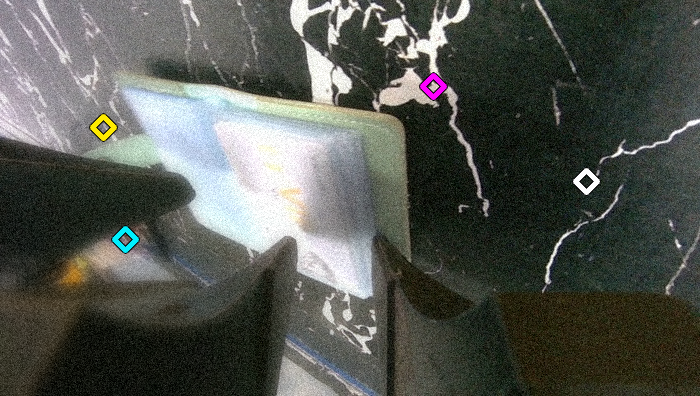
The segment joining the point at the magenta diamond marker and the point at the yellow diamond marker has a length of 0.26 m.
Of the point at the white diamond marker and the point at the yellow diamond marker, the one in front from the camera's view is the point at the white diamond marker.
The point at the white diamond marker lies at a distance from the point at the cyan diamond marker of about 0.48 m.
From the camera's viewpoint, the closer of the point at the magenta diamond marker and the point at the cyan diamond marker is the point at the magenta diamond marker.
